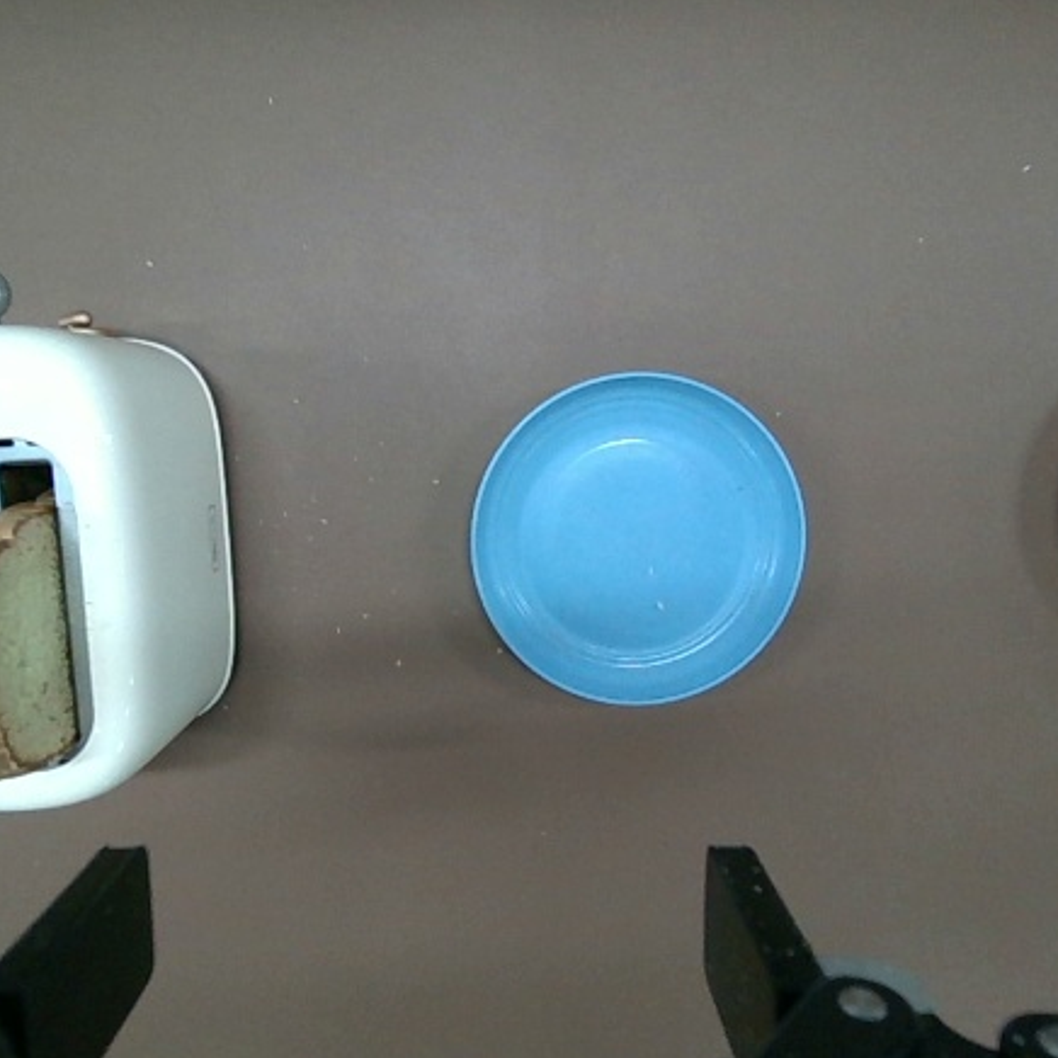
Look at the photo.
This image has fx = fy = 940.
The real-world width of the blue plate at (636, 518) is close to one hundred ninety-eight millimetres.
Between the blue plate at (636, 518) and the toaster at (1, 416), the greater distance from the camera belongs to the blue plate.
